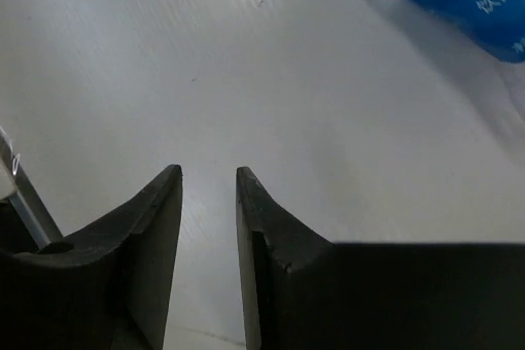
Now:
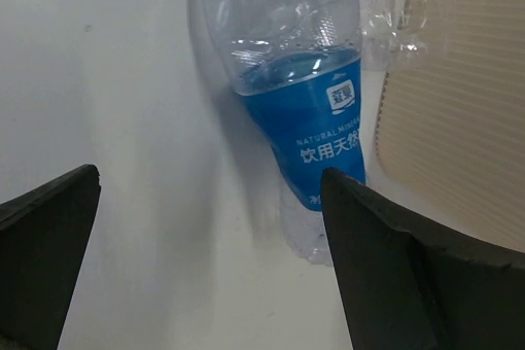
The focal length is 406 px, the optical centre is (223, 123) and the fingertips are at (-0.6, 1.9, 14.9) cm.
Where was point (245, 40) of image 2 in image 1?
out of view
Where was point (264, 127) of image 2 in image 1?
[435, 6]
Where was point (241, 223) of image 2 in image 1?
[479, 134]
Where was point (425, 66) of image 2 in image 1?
out of view
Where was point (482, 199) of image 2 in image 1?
out of view
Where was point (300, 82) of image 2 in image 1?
out of view
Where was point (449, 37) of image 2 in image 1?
out of view
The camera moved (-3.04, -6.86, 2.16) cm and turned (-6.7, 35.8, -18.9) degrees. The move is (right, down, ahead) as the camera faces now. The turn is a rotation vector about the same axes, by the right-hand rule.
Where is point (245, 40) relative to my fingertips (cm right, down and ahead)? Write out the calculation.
Same point in image 1: out of view, so can't triangulate
Depth by eye ≈ 20.4 cm
Right of the camera = (x − centre x) × depth / focal length = (245 − 223) × 20.4 / 406 = 1.1 cm
Down from the camera = (y − centre y) × depth / focal length = (40 − 123) × 20.4 / 406 = -4.2 cm
From the fingertips = (right, down, depth) − fingertips = (1.1, -4.2, 20.4) − (-0.6, 1.9, 14.9) = (1.7, -6.1, 5.5) cm
Is that point where the fingertips would close? no
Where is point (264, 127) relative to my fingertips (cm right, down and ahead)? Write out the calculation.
Same point in image 1: (435, 6)
Lens distortion: small
With the camera's turn undone = (435, 6) rotated by (6.7, -35.8, 18.9) degrees = (201, 0)
Shift in y = 0 − 127 = -127 px
Pixels from centre = 0 − 123 = -123 px
Depth = (focal length × move down − pixels from centre × move ahead) / shift = (406 × (-6.86) − (-123) × 2.16) / (-127) = (-2785.16 − (-265.68)) / (-127) = -2519.48 / (-127) = 19.8 cm
Right of the camera = (x − centre x) × depth / focal length = (264 − 223) × 19.8 / 406 = 2.0 cm
Down from the camera = (y − centre y) × depth / focal length = (127 − 123) × 19.8 / 406 = 0.2 cm
From the fingertips = (right, down, depth) − fingertips = (2.0, 0.2, 19.8) − (-0.6, 1.9, 14.9) = (2.6, -1.7, 4.9) cm
Is that point where the fingertips would close? no
